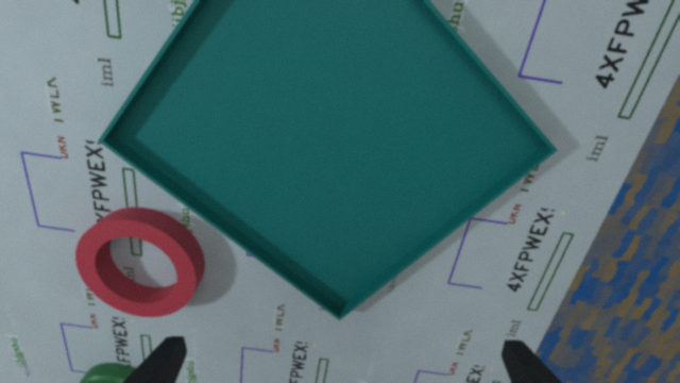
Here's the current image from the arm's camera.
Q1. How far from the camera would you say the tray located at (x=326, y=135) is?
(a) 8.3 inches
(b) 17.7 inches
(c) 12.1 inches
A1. (c) 12.1 inches

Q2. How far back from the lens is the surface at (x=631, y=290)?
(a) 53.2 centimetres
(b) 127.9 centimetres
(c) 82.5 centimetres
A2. (b) 127.9 centimetres

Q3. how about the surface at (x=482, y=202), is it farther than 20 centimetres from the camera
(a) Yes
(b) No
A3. (a) Yes

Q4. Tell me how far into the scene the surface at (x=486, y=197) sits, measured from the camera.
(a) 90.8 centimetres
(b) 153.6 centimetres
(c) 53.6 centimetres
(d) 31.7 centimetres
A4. (d) 31.7 centimetres

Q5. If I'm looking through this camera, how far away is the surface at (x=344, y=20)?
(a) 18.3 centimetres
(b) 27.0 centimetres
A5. (b) 27.0 centimetres

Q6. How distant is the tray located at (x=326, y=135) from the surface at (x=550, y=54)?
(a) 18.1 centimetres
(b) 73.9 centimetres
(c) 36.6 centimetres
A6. (a) 18.1 centimetres

